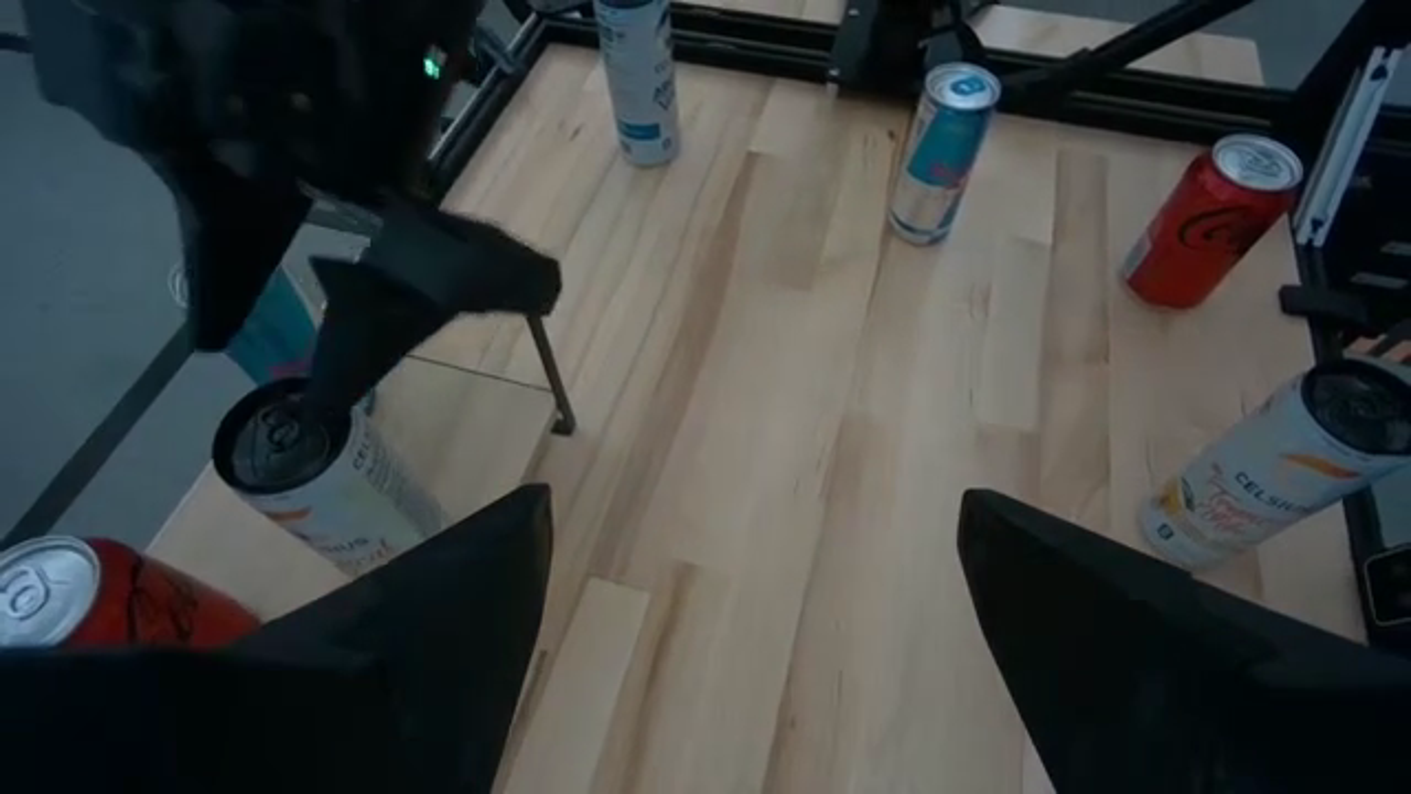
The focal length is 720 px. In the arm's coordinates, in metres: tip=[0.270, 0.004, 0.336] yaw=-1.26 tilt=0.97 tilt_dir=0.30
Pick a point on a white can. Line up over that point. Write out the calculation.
White can: pixel (320, 475)
Going straight down, the gripper lands: below the image
Error right in the image ≈ -0.162 m
Error up in the image ≈ 0.093 m
Image right, in the arm's axes = (cos(yaw), sin(yaw)) = (cos(-1.26), sin(-1.26)) = (0.306, -0.952)
Image up, in the arm's axes = (-sin(yaw), cos(yaw)) = (0.952, 0.306)
Move = error right × image right + error up × image up = -0.162 × (0.306, -0.952) + 0.093 × (0.952, 0.306) = (0.039, 0.183) m
Goal = tip + move = (0.270, 0.004) + (0.039, 0.183) = (0.309, 0.187) m
Distance to move = √(0.039² + 0.183²) = 0.187 m
Already lined up (within 0.02 m)? 0.187 ≥ 0.02, so no
